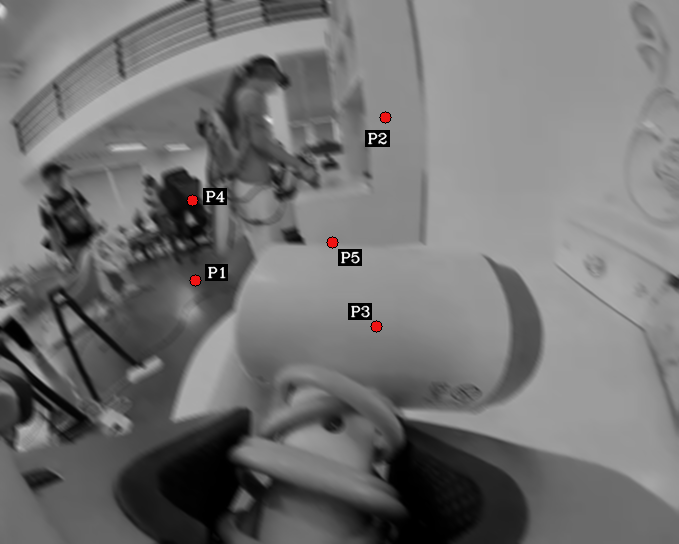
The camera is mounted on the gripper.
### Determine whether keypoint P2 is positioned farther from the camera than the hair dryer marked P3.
yes

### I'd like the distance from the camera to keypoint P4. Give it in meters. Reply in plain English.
Depth: 2.418 m.

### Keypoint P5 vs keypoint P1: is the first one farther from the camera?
no

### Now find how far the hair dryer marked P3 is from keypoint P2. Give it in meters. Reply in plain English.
Roughly 1.088 m.

